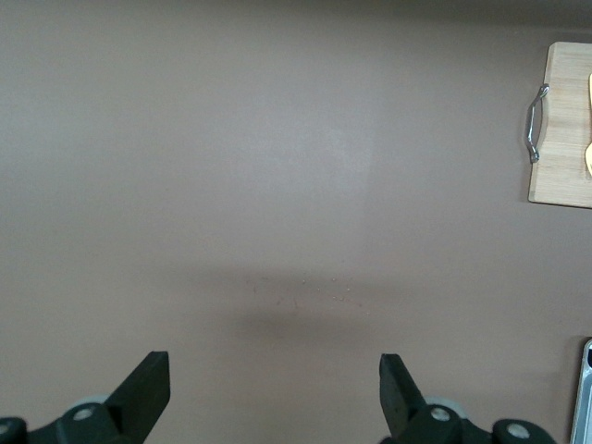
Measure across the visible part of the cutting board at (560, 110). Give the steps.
True size ≈ 24.1 cm
Edges: (560, 43), (560, 204)
Size in pixels = 204 − 43 = 161 px
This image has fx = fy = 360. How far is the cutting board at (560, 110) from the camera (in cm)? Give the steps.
Depth = focal length × true size / size in pixels = 360 × 24.1 / 161 = 53.9 cm
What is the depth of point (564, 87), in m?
0.53
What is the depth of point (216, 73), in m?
0.56
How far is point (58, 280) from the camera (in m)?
0.59
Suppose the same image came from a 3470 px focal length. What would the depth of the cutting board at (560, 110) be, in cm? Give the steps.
Depth = focal length × true size / size in pixels = 3470 × 24.1 / 161 = 519.4 cm
